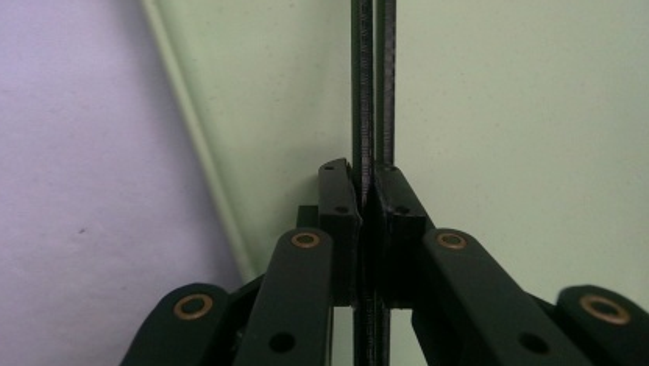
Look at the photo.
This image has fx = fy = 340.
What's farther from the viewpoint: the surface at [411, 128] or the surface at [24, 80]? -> the surface at [411, 128]
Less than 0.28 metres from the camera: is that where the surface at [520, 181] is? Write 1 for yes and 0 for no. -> 1
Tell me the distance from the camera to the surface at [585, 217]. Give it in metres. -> 0.153 metres
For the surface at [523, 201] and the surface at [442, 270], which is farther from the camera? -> the surface at [523, 201]
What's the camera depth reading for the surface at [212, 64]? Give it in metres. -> 0.094 metres
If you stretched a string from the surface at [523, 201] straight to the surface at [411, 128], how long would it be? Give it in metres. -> 0.061 metres
